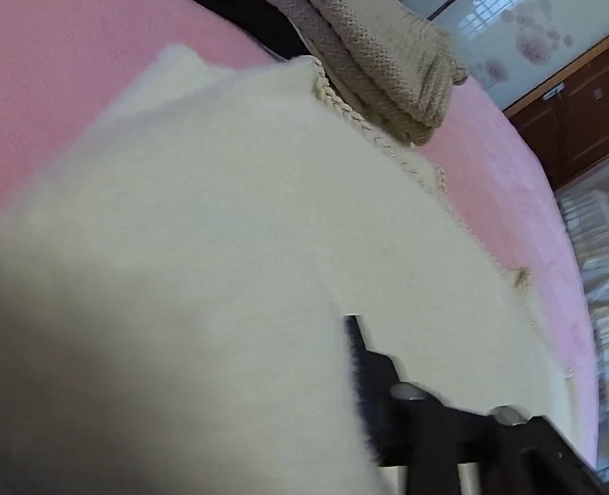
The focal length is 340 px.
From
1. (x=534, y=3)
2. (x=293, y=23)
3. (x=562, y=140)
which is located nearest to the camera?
(x=293, y=23)

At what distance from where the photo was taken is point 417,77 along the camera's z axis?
0.256 metres

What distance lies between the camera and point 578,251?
1.301m

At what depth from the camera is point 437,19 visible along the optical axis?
59.30 inches

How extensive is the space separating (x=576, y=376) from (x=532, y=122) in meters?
2.801

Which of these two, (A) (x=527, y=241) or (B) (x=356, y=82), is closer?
(B) (x=356, y=82)

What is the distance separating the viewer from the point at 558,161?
2.466 meters

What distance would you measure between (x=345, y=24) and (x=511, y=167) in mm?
586

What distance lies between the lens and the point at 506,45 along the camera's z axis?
1.442m

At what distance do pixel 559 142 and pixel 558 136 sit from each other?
2.21 inches

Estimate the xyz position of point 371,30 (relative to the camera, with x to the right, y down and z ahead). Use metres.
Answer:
(0.057, -0.180, 0.240)

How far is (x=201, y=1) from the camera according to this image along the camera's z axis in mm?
208

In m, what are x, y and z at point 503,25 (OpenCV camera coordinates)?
(1.116, -1.218, 1.366)

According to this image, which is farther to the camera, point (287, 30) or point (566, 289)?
point (566, 289)

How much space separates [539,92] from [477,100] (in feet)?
4.183

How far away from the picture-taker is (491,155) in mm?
547

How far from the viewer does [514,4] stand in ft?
4.097

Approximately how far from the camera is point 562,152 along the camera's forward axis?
7.826 ft

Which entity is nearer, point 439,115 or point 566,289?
point 439,115

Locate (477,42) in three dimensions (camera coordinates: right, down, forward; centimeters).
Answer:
(99.0, -115.0, 150.9)

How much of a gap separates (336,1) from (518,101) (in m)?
2.014

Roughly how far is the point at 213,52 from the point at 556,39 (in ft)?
6.918

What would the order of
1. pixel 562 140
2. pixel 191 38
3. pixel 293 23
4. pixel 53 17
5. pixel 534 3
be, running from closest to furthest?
1. pixel 53 17
2. pixel 191 38
3. pixel 293 23
4. pixel 534 3
5. pixel 562 140
